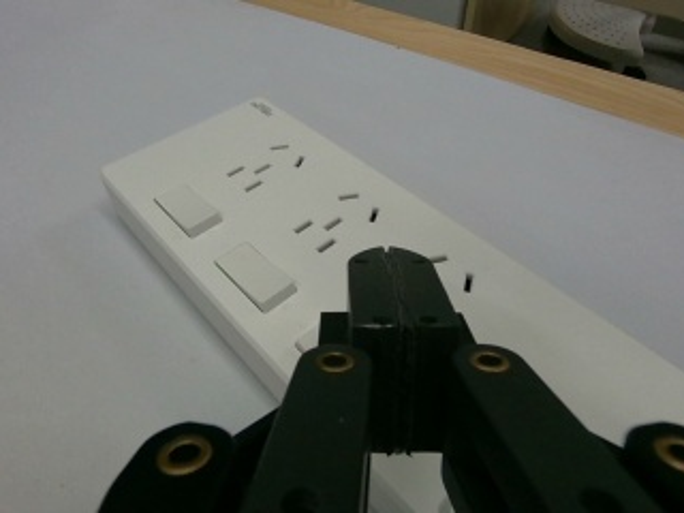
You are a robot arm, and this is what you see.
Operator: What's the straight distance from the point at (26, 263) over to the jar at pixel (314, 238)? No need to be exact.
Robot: I can't answer that: there isn't a jar in the photo.
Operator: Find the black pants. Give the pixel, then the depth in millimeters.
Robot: This photo doesn't show any black pants.
